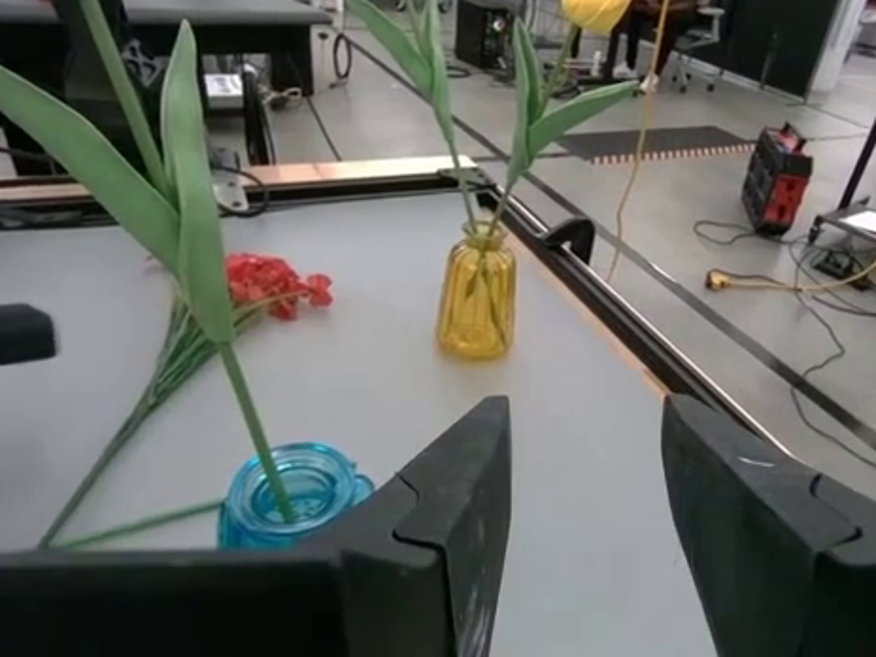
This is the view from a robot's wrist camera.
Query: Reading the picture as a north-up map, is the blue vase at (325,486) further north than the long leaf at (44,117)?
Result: No.
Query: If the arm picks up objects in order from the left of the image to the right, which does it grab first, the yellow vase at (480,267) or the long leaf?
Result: The long leaf.
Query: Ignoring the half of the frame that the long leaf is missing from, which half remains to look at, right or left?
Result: Left.
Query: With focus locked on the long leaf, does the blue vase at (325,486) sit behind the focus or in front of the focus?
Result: Behind the focus.
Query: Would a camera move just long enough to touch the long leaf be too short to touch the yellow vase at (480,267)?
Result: Yes.
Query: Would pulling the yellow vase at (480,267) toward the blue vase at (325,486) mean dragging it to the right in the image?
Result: No.
